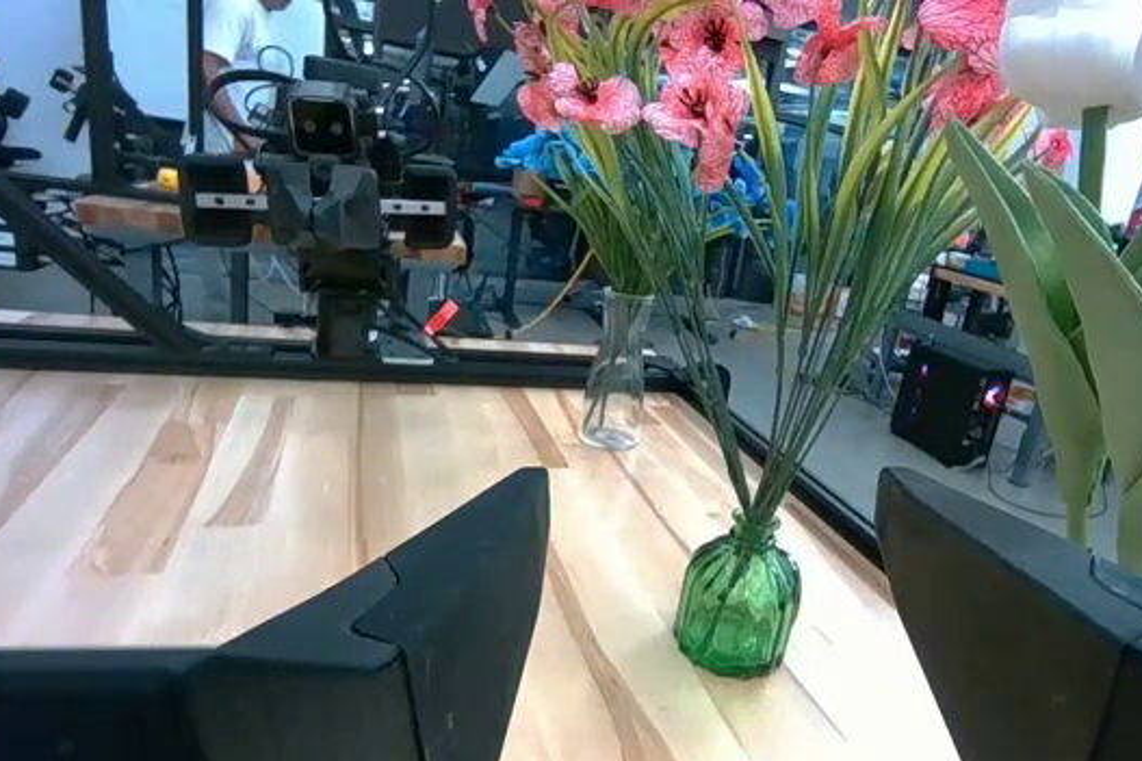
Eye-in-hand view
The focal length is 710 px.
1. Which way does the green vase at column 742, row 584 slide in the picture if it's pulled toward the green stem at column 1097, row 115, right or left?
right
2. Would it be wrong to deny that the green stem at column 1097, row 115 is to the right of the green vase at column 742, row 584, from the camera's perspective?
yes
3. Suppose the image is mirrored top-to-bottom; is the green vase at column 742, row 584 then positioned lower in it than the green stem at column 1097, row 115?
no
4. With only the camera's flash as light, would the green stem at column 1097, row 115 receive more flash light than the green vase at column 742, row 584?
yes
